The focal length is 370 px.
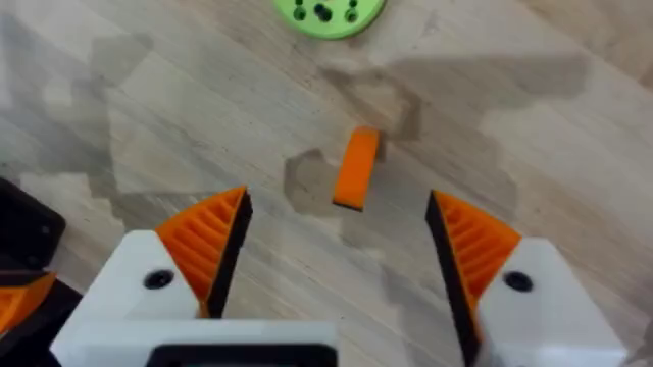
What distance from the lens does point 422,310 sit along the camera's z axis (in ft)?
1.13

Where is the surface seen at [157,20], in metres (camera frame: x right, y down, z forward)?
(-0.145, -0.132, 0.312)

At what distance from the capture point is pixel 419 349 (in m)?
0.36

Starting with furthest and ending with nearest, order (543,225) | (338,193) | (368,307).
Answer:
(368,307)
(543,225)
(338,193)

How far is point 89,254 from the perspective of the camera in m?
0.38

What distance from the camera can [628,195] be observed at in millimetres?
294

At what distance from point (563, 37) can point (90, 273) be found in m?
0.48

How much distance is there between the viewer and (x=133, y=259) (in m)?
0.15

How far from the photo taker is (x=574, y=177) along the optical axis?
29.6 cm

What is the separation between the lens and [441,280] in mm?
334

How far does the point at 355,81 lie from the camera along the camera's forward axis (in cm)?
30.1

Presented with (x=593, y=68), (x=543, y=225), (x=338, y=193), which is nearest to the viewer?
(x=338, y=193)

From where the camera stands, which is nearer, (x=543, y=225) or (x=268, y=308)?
(x=543, y=225)

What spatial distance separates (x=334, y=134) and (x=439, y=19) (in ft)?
0.39

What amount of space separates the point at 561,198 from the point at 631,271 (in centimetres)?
8.7

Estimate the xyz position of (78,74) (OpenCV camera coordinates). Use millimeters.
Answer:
(-226, -93, 333)

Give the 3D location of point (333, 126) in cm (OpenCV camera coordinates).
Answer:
(0.2, -4.3, 31.3)

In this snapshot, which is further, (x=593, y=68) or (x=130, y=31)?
(x=130, y=31)

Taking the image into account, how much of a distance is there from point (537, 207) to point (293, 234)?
20.9 centimetres

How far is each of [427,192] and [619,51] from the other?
171mm

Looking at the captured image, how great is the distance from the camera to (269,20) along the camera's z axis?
300mm

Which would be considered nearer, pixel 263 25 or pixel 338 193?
pixel 338 193

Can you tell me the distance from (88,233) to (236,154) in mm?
181
